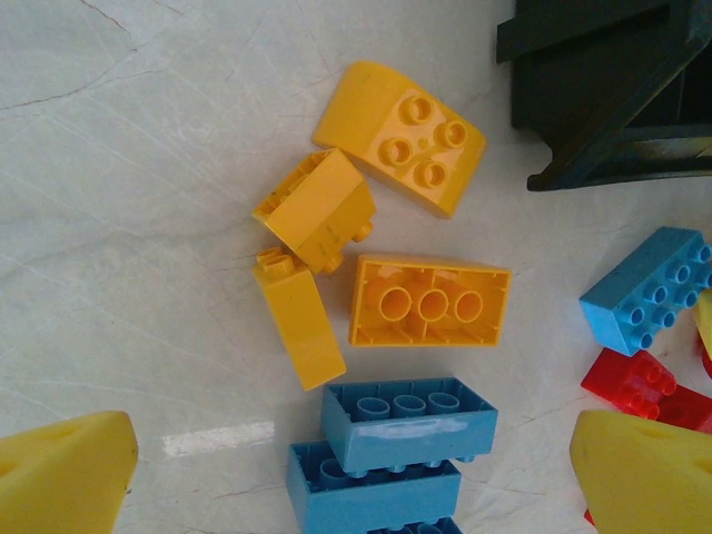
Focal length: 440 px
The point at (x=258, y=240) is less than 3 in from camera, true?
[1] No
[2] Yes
1

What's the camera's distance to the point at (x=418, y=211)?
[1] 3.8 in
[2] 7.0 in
2

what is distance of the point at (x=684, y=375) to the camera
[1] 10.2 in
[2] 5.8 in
1

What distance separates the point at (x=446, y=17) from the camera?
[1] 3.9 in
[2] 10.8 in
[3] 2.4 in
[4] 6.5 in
4

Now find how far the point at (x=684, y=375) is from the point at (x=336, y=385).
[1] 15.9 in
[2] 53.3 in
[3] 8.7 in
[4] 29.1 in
3

